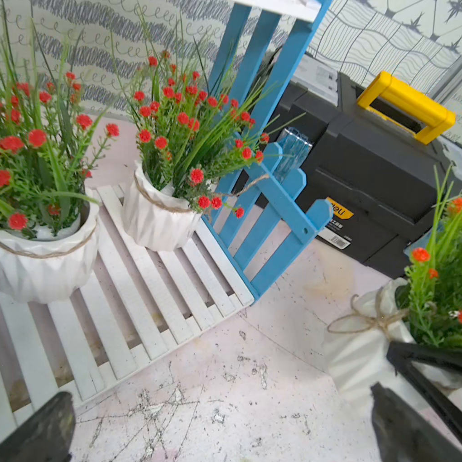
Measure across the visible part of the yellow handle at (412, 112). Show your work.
True size: about 12.4 cm
Edge pixels: (368, 86), (444, 131)
Apparent size = sqrt((444 - 368)^2 + (131 - 86)^2) = 88 px
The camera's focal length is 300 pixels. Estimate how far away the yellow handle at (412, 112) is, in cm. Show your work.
Depth = focal length * true size / apparent size = 300 * 12.4 / 88 = 42.3 cm
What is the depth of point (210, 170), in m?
0.300
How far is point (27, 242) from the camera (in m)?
0.227
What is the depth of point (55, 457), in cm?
8.4
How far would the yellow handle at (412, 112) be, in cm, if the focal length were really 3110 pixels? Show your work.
Depth = focal length * true size / apparent size = 3110 * 12.4 / 88 = 438.2 cm
